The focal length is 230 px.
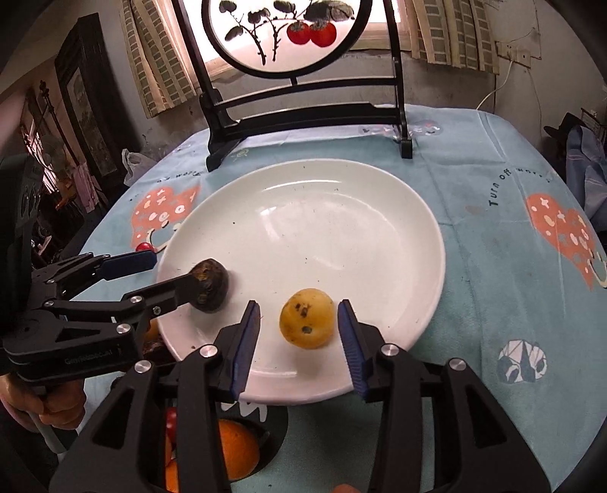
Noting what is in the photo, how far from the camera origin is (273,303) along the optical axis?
0.184m

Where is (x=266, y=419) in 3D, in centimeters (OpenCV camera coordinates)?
(-2.3, 11.9, 12.8)

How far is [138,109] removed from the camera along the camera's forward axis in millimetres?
1025

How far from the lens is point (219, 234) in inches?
9.98

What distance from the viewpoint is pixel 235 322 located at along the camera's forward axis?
0.178 meters

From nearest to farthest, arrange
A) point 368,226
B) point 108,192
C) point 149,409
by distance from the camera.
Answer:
point 149,409, point 368,226, point 108,192

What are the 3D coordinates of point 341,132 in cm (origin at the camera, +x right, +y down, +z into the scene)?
(7.6, -21.3, 38.8)

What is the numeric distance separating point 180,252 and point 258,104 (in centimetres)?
98.3

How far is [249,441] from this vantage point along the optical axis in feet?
0.335

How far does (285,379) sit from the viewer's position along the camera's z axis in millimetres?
134

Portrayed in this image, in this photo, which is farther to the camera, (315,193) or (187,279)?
(315,193)

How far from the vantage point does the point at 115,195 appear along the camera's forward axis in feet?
4.414

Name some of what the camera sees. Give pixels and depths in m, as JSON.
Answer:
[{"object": "yellow spotted fruit", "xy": [308, 323], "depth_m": 0.132}, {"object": "dark brown fruit", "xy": [209, 281], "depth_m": 0.181}, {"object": "white plate", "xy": [323, 212], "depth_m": 0.243}]

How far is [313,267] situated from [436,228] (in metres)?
0.108

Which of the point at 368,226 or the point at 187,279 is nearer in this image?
the point at 187,279

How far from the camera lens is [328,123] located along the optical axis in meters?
0.358

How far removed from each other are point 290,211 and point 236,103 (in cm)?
27.1

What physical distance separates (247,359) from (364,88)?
3.340ft
